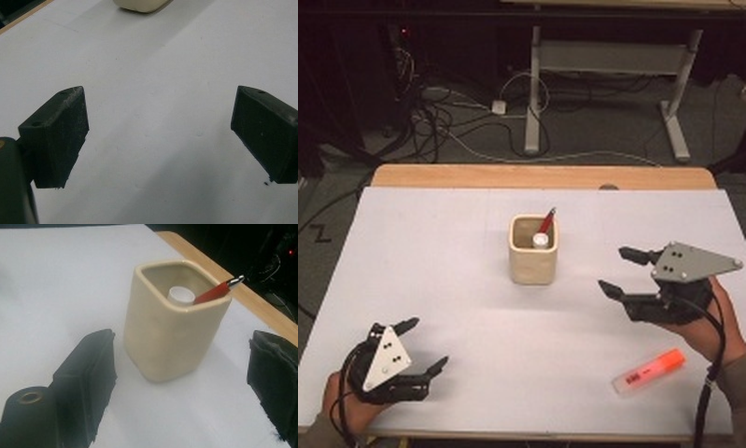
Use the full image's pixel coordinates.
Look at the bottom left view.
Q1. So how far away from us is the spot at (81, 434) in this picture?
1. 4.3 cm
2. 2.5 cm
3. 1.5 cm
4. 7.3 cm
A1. 4

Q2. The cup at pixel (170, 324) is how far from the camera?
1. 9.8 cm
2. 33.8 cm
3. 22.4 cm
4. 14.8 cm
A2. 3

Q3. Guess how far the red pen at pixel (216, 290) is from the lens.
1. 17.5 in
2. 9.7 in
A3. 2

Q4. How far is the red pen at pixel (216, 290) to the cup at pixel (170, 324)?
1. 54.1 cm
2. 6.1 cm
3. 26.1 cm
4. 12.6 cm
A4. 2

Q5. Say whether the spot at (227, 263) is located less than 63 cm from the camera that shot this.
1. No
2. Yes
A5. 1

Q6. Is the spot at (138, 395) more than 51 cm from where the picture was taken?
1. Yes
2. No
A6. 2

